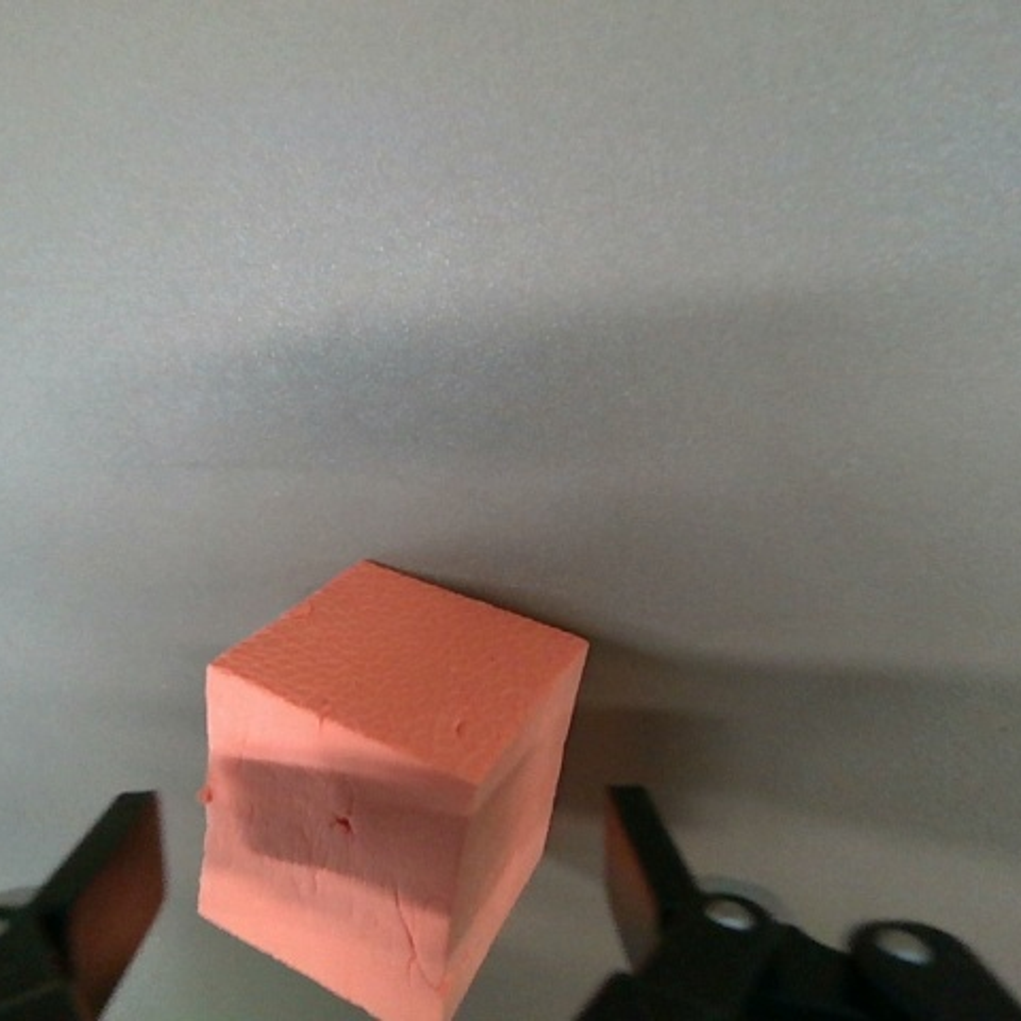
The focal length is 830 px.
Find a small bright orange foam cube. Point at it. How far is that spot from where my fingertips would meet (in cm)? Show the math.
Where the fingertips would meet: pixel (385, 813), depth ~ 16.4 cm
Small bright orange foam cube: pixel (388, 724), depth ~ 14.4 cm
Forward = object depth - fingertip depth = 14.4 - 16.4 = -2.0 cm
Right of the fingertips ~ 0.2 cm
Down from the fingertips ~ -2.3 cm
Distance = sqrt(forward**2 + right**2 + down**2) = sqrt((-2.0)**2 + 0.2**2 + (-2.3)**2) = 3.1 cm
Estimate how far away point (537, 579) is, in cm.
19.0
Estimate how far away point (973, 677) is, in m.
0.15
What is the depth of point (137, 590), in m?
0.25
